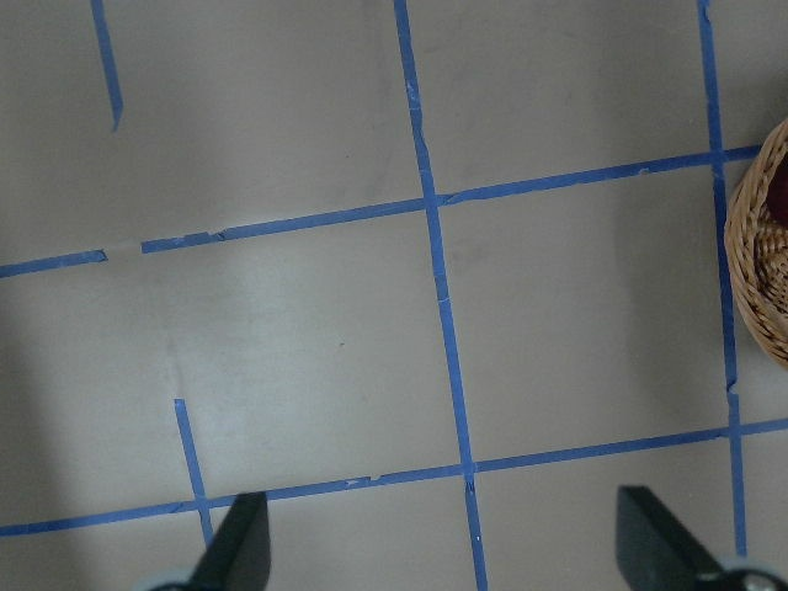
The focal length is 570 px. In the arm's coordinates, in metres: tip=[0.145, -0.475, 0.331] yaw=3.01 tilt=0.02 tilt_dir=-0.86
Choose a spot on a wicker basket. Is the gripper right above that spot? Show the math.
Wicker basket: at (751, 233)
Where the gripper would land: (421, 329)
Offset right in the picture ≈ 0.233 m
Offset up in the picture ≈ 0.077 m
Picture right, in the arm's axes = (cos(yaw), sin(yaw)) = (cos(3.01), sin(3.01)) = (-0.991, 0.131)
Picture up, in the arm's axes = (-sin(yaw), cos(yaw)) = (-0.131, -0.991)
Move = offset right × picture right + offset up × picture up = 0.233 × (-0.991, 0.131) + 0.077 × (-0.131, -0.991) = (-0.241, -0.046) m
Target = tip + move = (0.145, -0.475) + (-0.241, -0.046) = (-0.096, -0.521) m
Length of the move = √((-0.241)² + (-0.046)²) = 0.245 m
Lined up (within 0.02 m)? 0.245 ≥ 0.02, so no
